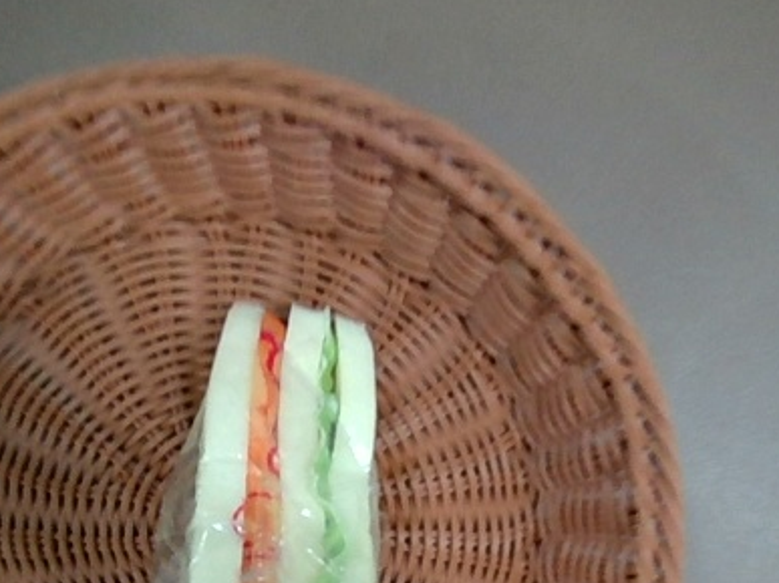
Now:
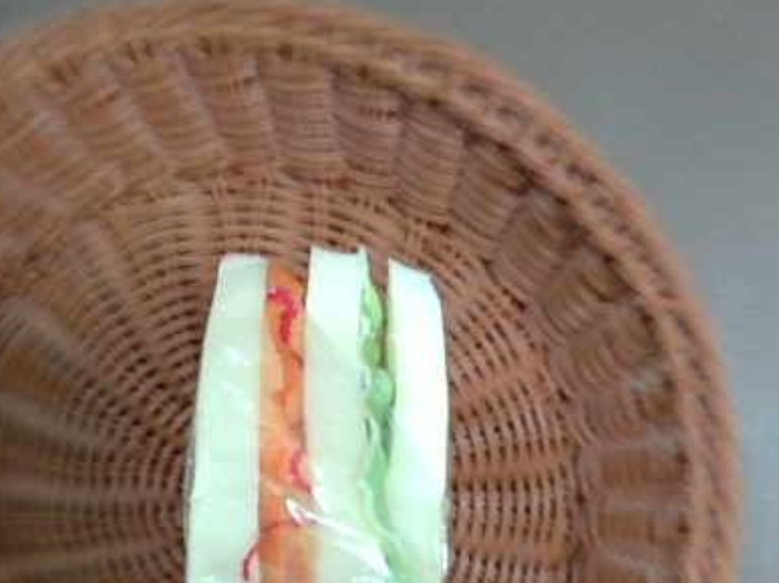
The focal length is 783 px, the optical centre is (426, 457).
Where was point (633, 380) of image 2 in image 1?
[591, 437]
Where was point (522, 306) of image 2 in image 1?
[493, 360]
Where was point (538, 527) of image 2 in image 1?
[497, 566]
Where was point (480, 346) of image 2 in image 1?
[452, 395]
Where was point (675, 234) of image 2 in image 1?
[636, 300]
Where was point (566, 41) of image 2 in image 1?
[546, 118]
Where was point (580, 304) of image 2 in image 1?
[546, 363]
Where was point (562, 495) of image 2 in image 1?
[521, 537]
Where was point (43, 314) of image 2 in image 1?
[34, 339]
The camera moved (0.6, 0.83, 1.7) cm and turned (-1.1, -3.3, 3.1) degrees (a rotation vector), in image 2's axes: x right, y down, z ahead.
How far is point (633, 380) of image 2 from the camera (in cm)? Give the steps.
Match in image 1: (591, 437)
Lens distortion: small
Corrected for the turn = (591, 437) rotated by (1.1, 3.3, -3.1) degrees = (637, 411)
Disparity in y = 411 - 380 = 31 px
Pixels from centre = 411 - 457 = -46 px
Depth = (focal length · move down - pixels from centre · move ahead) / disparity = (783 · 0.83 - (-46) · 1.7) / 31 = (649.89 - (-78.2)) / 31 = 728.09 / 31 = 23.5 cm
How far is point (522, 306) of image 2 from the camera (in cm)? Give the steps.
Match in image 1: (493, 360)
Lens distortion: small
Corrected for the turn = (493, 360) rotated by (1.1, 3.3, -3.1) degrees = (533, 339)
Disparity in y = 339 - 306 = 33 px
Pixels from centre = 339 - 457 = -118 px
Depth = (focal length · move down - pixels from centre · move ahead) / disparity = (783 · 0.83 - (-118) · 1.7) / 33 = (649.89 - (-200.6)) / 33 = 850.49 / 33 = 25.8 cm
